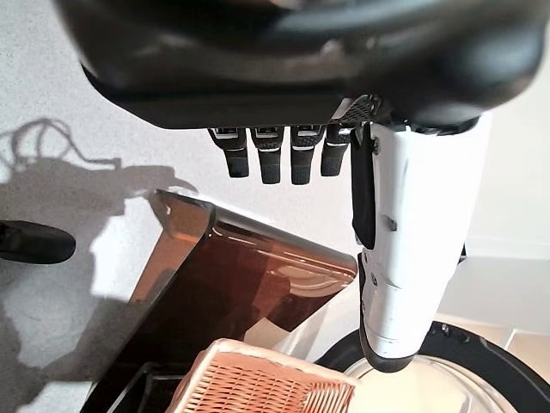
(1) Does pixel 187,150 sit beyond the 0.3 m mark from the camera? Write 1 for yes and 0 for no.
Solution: 1
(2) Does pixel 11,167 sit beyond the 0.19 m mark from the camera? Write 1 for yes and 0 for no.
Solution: 1
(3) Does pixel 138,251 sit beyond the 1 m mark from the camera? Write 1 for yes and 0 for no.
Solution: 0
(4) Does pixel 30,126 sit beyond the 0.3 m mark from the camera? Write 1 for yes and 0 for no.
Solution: 1
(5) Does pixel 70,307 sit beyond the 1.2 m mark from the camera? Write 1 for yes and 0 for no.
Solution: 0
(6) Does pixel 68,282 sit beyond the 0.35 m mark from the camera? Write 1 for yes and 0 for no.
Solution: 1
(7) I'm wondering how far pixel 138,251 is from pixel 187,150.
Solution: It's about 0.241 m.
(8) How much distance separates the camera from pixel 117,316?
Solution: Pixel 117,316 sits about 0.546 m away.
